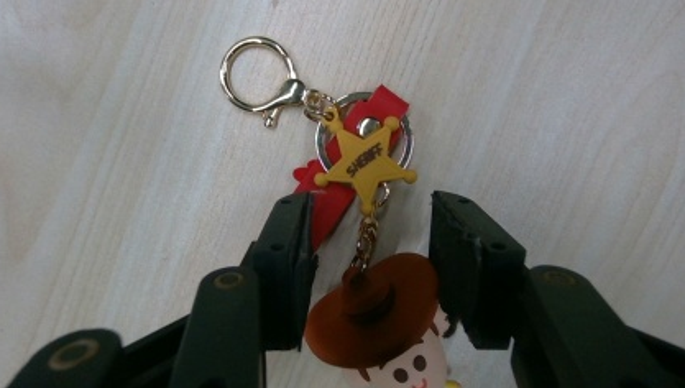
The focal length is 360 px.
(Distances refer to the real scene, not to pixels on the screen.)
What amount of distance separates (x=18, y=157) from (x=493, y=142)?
15.6cm

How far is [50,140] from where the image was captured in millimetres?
117

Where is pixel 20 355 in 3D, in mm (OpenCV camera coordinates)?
(-116, 58, 128)

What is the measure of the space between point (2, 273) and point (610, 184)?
0.209 meters

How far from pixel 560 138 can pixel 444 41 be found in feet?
0.161

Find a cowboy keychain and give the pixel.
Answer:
(368,244)

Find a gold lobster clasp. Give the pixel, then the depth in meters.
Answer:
[258, 76], 0.113 meters

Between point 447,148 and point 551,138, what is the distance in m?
0.034

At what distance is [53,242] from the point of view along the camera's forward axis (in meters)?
0.122

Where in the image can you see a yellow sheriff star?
(365, 163)

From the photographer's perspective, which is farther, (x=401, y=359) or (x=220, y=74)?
(x=220, y=74)

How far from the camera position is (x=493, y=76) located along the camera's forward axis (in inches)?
4.43

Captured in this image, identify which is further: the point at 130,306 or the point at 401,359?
the point at 130,306

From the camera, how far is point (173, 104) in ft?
0.376

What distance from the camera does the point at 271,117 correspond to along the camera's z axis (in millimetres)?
113

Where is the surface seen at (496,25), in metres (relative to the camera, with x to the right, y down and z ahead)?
(0.048, -0.053, 0.110)

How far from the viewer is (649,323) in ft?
0.402

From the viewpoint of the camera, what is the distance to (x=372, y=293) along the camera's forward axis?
0.082m

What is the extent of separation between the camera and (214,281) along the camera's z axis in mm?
66

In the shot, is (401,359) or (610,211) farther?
(610,211)

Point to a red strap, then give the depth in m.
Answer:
[335, 189], 0.108 m
